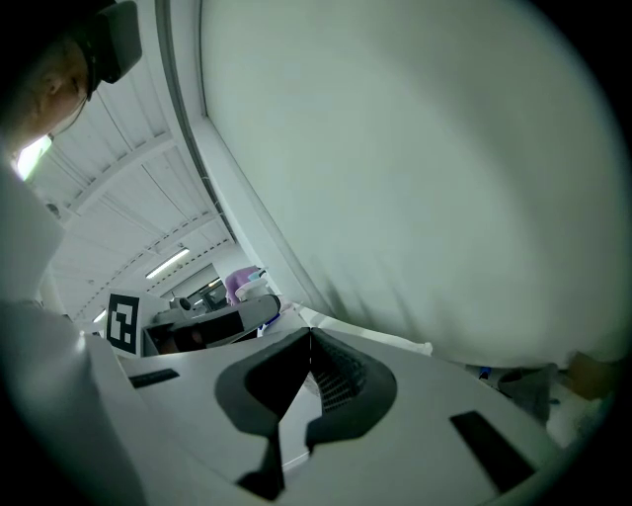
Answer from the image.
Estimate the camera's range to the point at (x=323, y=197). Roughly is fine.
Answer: 40 cm
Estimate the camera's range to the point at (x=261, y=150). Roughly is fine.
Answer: 52 cm
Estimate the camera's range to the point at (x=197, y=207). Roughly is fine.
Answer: 235 cm
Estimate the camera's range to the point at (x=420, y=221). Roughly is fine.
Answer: 22 cm
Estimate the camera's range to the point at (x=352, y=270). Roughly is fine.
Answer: 48 cm
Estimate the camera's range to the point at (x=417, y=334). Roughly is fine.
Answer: 36 cm
